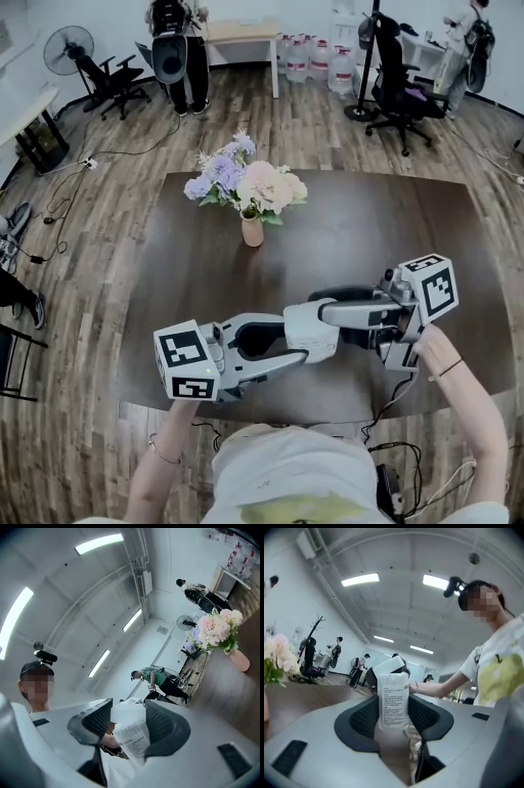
(1) Work out how far pixel 345,677 is from the camera's viewpoint. Answer in centimetres. Spell it out.
Solution: Three hundred seventy-three centimetres.
(2) Is it pixel 361,607 or pixel 452,656 that's farther from the camera?
Solution: Pixel 452,656.
(3) Please compute the straight-line distance between pixel 441,607 and pixel 345,677. Answer in centimetres. Spell it out.
Solution: Five hundred twenty-seven centimetres.
(4) please estimate depth for pixel 435,677
Answer in centimetres. Spell it out.
Solution: Four hundred thirty-one centimetres.
(5) What's the z-distance of pixel 441,607 from the camera in centimetres? Spell it out.
Solution: Two hundred one centimetres.
